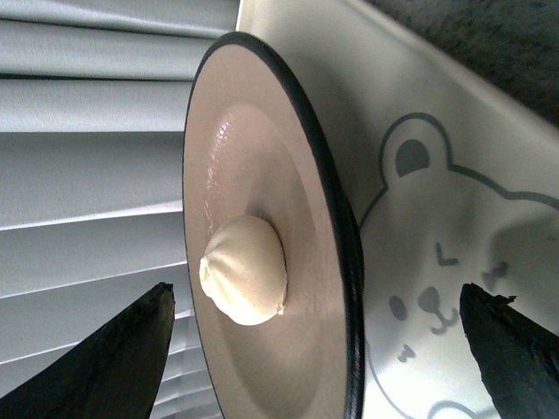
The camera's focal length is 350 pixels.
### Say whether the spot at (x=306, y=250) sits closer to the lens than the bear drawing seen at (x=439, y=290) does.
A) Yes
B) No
B)

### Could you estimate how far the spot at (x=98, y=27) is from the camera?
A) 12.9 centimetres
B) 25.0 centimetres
B)

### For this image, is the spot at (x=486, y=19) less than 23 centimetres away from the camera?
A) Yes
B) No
A)

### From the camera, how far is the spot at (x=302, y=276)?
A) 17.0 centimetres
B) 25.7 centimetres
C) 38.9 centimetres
A)

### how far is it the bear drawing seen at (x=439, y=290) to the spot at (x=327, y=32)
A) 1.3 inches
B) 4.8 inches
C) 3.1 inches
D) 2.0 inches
B)

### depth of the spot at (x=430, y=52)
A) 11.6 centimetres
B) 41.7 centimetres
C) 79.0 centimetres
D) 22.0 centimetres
A)

